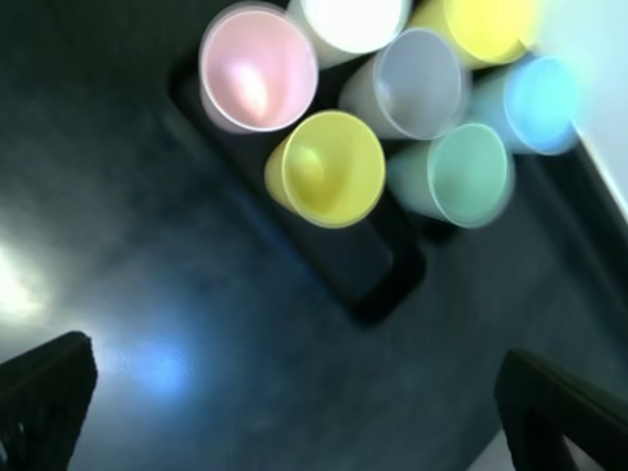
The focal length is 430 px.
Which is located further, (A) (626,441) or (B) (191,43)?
(B) (191,43)

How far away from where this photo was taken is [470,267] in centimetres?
45.5

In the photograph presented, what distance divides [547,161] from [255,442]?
1.330 feet

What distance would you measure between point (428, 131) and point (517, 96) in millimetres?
80

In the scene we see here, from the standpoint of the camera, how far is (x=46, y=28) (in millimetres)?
295

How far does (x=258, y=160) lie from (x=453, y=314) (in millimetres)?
255

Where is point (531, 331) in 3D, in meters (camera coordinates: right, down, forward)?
(0.241, 0.107, 0.495)

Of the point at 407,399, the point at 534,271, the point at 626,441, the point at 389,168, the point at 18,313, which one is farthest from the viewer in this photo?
the point at 534,271

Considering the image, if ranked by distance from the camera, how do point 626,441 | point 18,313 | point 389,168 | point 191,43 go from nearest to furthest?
point 626,441, point 18,313, point 191,43, point 389,168

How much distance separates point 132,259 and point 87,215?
48 mm

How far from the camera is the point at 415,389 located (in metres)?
0.437

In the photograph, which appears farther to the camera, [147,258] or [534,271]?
[534,271]

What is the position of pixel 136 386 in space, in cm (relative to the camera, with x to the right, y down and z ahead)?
(-14.2, 12.2, 32.7)

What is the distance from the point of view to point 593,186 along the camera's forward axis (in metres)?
0.452

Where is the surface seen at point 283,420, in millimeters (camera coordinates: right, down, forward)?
(-28, 167, 381)

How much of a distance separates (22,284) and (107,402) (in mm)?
112

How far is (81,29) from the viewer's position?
0.305 meters

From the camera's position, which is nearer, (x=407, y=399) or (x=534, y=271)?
(x=407, y=399)

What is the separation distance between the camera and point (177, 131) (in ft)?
1.100

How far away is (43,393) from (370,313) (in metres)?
0.358

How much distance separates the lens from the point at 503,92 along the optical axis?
13.77 inches

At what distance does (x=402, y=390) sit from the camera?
431 mm

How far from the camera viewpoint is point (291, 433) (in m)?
0.384
